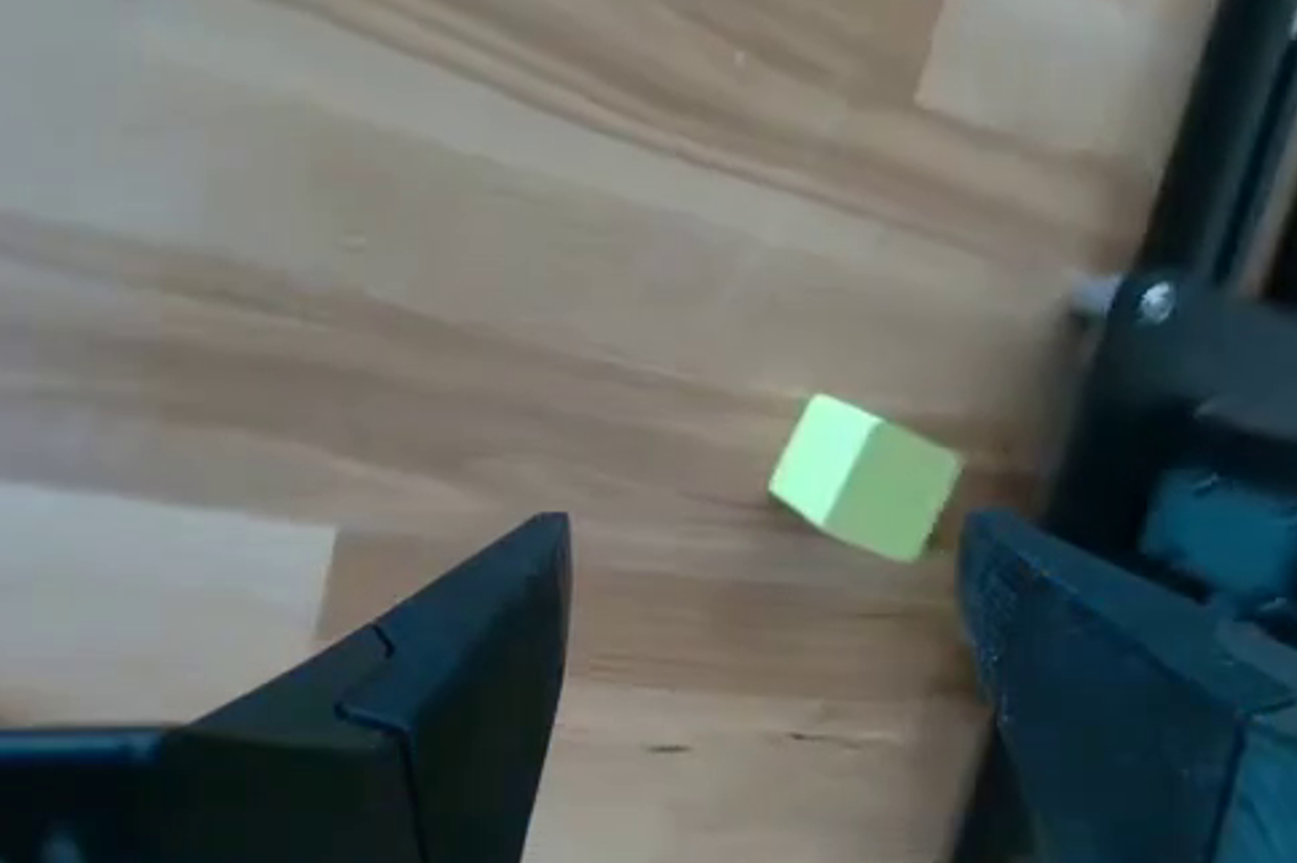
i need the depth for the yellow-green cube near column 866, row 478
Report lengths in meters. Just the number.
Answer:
0.207
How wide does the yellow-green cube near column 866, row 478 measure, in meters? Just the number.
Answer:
0.030
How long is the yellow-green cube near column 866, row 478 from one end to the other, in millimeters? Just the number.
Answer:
42
